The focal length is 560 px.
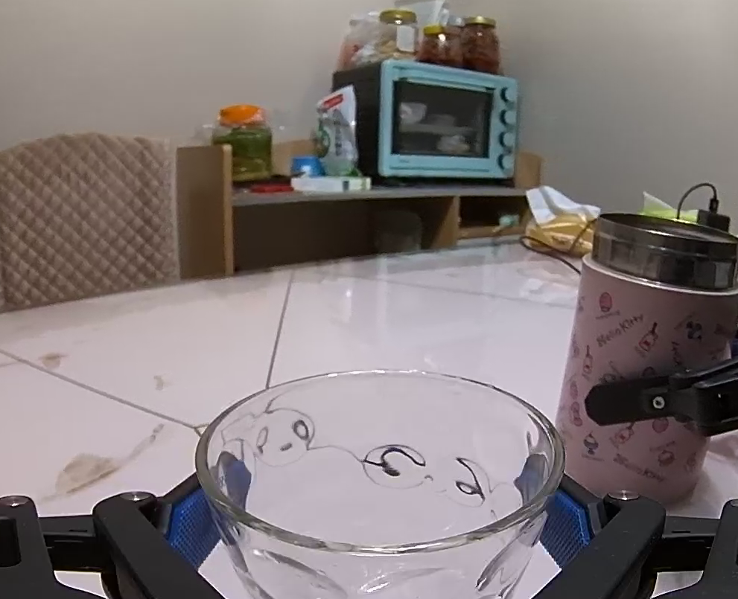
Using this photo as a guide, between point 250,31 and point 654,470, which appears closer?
point 654,470

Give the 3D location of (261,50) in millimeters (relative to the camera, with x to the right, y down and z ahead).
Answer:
(-275, -645, 1327)

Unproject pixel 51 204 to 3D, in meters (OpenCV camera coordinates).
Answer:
(-0.653, -0.203, 1.014)

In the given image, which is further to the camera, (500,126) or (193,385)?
(500,126)

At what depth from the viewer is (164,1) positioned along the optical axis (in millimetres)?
1159

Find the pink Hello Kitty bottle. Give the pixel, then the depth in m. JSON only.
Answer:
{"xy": [645, 362], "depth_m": 0.217}

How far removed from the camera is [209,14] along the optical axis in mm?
1230

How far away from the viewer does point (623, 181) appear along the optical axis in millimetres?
1208

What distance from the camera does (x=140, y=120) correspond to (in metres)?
1.212

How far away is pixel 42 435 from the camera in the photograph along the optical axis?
27.9 centimetres

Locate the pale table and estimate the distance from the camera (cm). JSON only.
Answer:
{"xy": [79, 376], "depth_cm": 36.0}

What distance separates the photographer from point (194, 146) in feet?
4.158

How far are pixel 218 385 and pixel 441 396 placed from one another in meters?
0.250

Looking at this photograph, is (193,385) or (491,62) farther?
(491,62)

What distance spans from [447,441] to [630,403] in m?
0.112

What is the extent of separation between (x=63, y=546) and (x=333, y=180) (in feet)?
3.658

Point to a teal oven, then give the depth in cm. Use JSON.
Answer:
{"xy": [436, 120], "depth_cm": 135.1}

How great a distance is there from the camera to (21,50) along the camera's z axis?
1008 millimetres

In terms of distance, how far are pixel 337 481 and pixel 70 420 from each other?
0.769 feet

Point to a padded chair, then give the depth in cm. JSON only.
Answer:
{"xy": [79, 220], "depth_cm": 105.5}

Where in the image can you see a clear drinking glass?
(380, 473)

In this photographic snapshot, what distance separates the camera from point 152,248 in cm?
116.2
